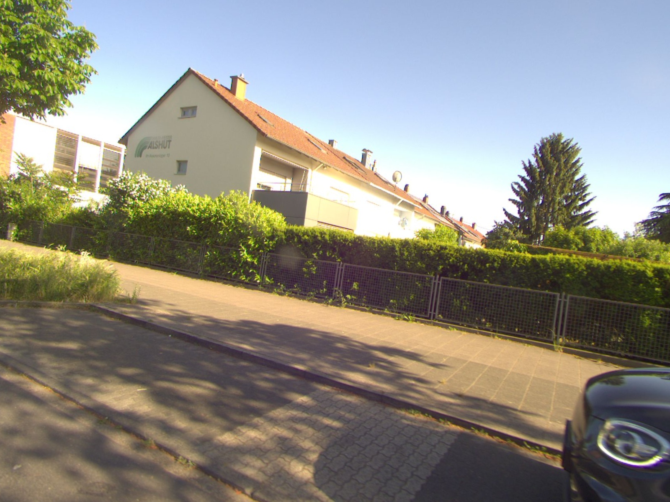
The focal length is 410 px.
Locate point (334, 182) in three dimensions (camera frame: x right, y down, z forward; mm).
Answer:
(-27, -3803, 23896)

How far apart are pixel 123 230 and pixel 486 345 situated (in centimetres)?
1392

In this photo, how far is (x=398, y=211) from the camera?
1347 inches

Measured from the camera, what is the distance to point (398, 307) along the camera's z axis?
969 centimetres

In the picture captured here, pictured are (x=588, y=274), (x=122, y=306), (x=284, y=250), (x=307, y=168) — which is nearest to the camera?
(x=122, y=306)

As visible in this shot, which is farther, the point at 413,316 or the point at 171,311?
the point at 413,316

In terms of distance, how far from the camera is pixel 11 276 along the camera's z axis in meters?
7.10

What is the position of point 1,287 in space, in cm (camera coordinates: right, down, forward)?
(-544, 57, 676)

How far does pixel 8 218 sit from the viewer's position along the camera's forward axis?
19.4 m

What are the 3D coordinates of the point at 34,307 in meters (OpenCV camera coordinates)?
(-4.91, 0.90, 6.77)

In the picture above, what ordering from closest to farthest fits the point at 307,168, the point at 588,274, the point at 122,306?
the point at 122,306 < the point at 588,274 < the point at 307,168

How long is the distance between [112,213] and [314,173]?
1022cm

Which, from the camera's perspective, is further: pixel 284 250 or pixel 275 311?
pixel 284 250

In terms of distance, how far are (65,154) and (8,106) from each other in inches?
1436

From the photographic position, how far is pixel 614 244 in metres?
20.3

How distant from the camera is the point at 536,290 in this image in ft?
27.4

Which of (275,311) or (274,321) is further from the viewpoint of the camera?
(275,311)

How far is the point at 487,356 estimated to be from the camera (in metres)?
6.76

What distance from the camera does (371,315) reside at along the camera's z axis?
9.59 metres

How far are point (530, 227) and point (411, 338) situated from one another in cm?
4236

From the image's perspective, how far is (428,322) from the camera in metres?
9.16

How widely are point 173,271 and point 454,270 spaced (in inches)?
354

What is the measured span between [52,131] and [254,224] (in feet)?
121
